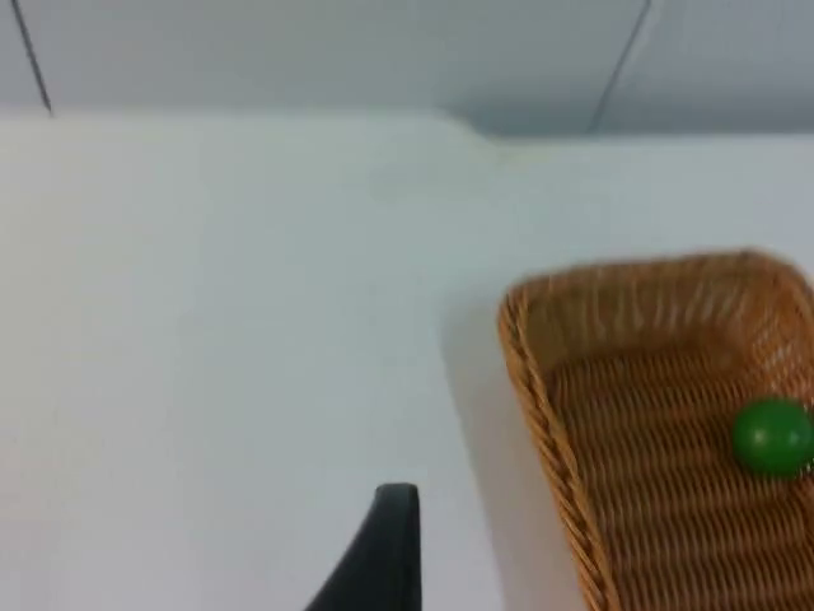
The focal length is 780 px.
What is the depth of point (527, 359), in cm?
42.8
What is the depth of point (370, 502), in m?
0.436
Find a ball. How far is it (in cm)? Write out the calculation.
Location: (772, 437)
Opposite edges: (772, 397), (772, 476)
Apparent size = 476 − 397 = 79 px
Real size ≈ 4.5 cm
Distance from the camera = focal length × real size / apparent size = 780 × 4.5 / 79 = 44.4 cm
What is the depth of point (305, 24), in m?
0.533
